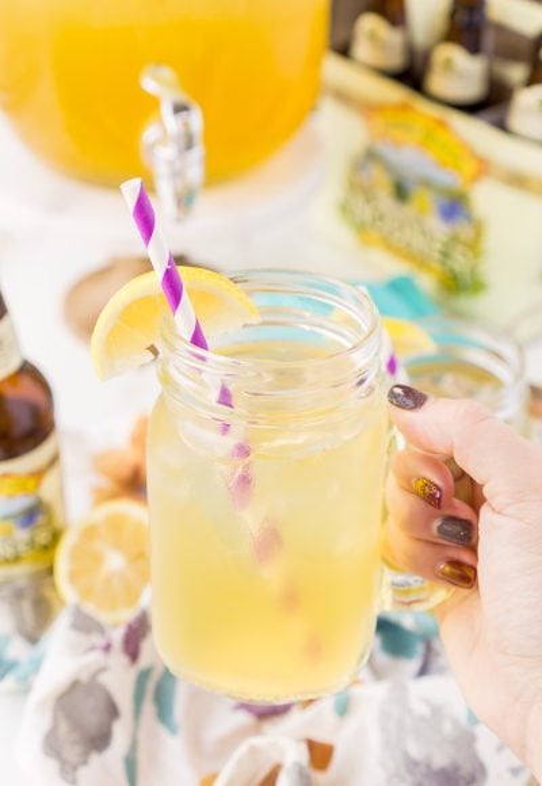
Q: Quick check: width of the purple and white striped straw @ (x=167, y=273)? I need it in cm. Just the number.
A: 0.6
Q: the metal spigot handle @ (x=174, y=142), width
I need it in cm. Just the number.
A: 2.7
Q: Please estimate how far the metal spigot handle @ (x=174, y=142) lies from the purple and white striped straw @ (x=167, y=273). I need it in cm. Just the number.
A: 24.3
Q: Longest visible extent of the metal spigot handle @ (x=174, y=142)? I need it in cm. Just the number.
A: 6.8
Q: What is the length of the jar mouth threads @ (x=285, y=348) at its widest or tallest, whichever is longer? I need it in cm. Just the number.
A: 7.3
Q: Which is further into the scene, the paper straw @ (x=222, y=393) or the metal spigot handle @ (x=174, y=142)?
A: metal spigot handle
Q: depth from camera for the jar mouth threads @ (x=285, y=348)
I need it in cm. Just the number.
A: 62.5
